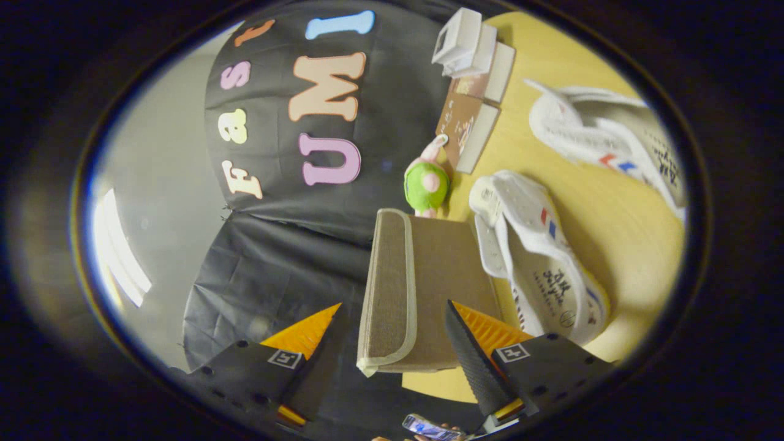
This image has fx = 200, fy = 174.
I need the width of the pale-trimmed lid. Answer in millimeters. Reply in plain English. About 53 millimeters, judging by the image.
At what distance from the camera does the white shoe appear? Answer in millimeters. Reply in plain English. Roughly 145 millimeters.
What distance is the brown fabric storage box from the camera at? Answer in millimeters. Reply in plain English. Depth: 247 millimeters.
